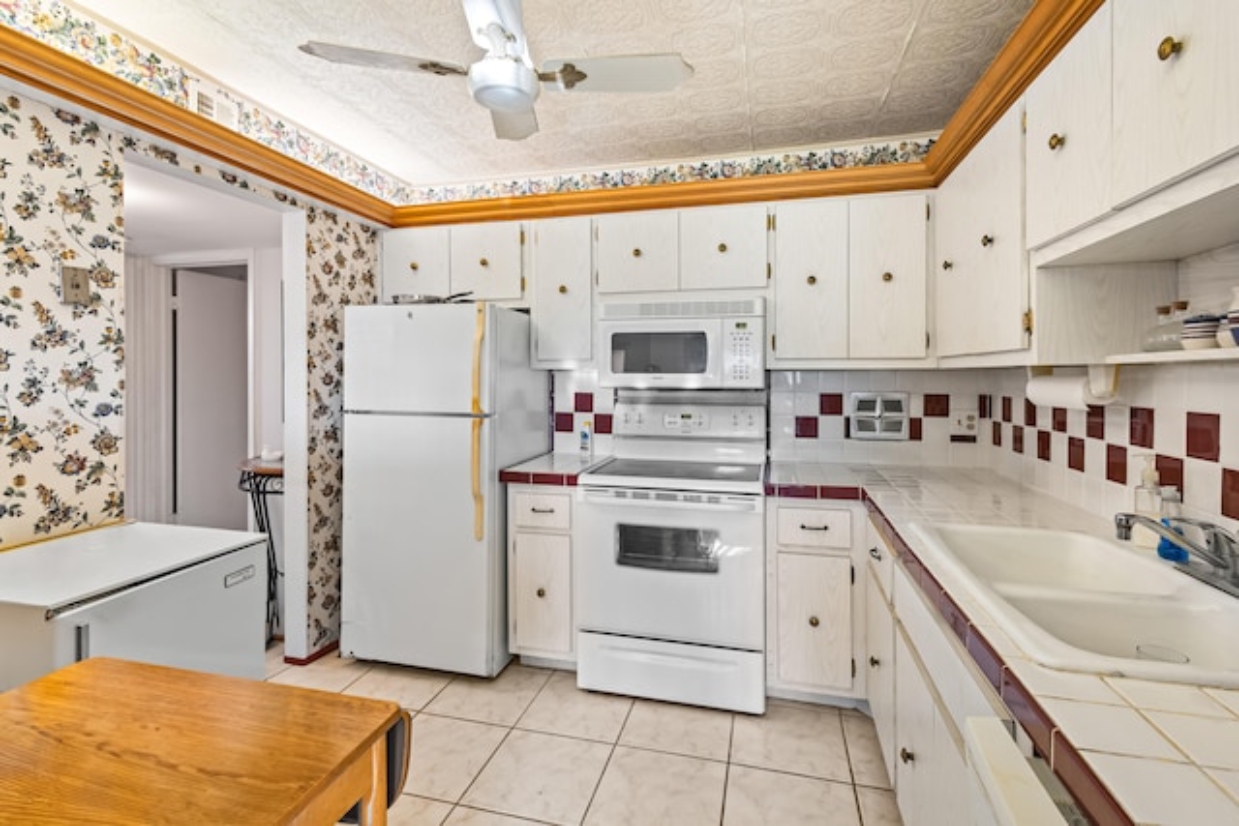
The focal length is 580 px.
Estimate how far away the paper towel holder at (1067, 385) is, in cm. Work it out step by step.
Edge pixels: (1025, 389), (1118, 385)
Physical size ≈ 25.6 cm
Size in pixels = sqrt((1118 - 1025)^2 + (389 - 385)^2) = 93 px
Depth = focal length * physical size / size in pixels = 580 * 25.6 / 93 = 159.7 cm
